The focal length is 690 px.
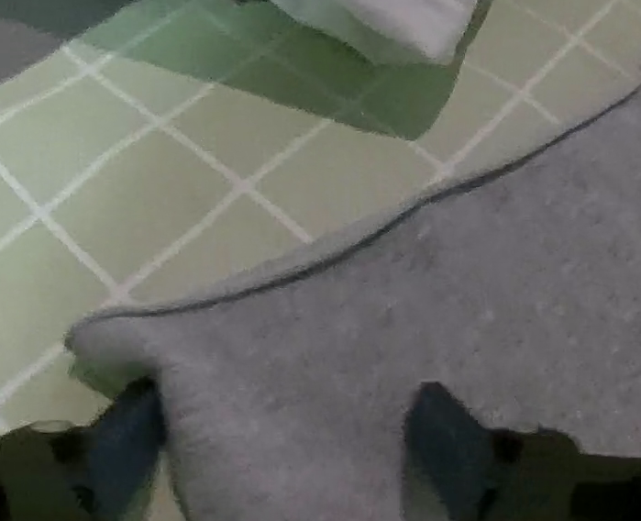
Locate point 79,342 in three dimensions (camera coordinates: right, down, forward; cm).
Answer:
(-5.9, 2.1, 16.0)

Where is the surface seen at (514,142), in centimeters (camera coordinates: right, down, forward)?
(6.6, -3.9, 22.0)

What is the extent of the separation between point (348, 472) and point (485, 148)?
116mm

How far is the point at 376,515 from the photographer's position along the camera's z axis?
0.510 ft

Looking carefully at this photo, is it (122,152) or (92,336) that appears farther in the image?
(122,152)

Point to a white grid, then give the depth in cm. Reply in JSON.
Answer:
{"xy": [70, 212], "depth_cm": 19.6}

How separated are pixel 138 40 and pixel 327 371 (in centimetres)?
14.3

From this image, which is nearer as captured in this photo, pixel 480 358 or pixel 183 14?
pixel 480 358

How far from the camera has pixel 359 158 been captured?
0.698 ft

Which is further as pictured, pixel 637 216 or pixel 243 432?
pixel 637 216

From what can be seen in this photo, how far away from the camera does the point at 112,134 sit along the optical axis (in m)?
0.21

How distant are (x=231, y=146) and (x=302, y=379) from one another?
0.265 ft

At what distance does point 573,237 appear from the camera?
0.661 feet

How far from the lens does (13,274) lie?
0.18m

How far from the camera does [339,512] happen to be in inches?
6.11

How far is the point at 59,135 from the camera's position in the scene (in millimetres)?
210

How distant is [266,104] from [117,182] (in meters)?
0.06

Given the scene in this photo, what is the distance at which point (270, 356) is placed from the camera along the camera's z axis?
17.5 centimetres

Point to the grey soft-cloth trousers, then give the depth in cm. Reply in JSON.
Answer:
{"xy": [611, 304], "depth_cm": 19.0}
